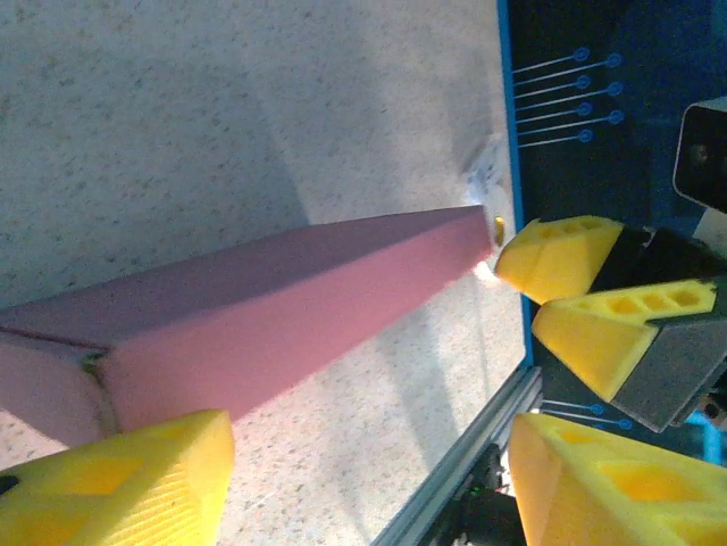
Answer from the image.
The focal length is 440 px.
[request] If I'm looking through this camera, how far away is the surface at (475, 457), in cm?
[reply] In this image, the depth of the surface at (475, 457) is roughly 53.7 cm.
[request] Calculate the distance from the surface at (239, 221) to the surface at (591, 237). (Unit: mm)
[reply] The 3D distance between the surface at (239, 221) and the surface at (591, 237) comes to 193 mm.
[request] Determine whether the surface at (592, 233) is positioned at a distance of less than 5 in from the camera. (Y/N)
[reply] N
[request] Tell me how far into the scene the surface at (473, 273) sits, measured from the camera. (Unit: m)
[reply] Relative to the camera, the surface at (473, 273) sits at a depth of 0.535 m.
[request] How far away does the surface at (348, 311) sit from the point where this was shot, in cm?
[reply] In this image, the depth of the surface at (348, 311) is roughly 14.2 cm.
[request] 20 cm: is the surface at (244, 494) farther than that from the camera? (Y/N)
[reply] Y
